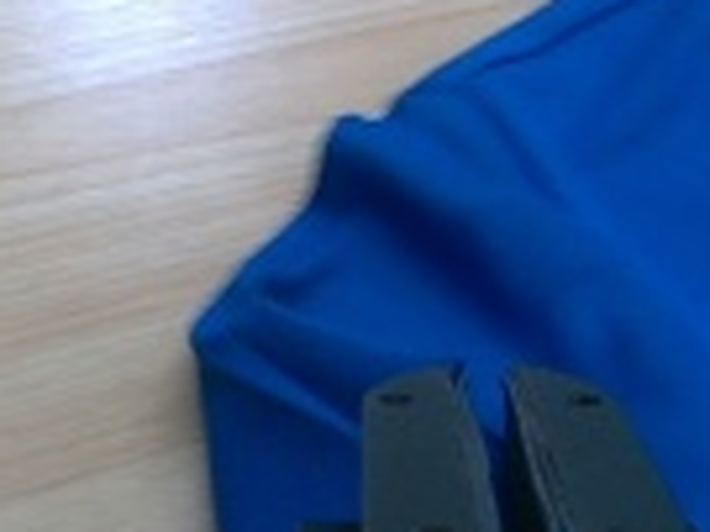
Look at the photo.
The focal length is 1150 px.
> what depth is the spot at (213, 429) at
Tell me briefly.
Estimated at 5.3 inches.
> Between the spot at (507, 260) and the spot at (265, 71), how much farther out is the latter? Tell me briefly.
by 1.2 inches
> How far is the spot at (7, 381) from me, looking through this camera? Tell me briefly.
Approximately 5.7 inches.
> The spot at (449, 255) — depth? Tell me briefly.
About 6.3 inches.
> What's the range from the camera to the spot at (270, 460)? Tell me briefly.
5.0 inches from the camera.
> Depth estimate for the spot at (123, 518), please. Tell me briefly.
It's roughly 5.2 inches from the lens.
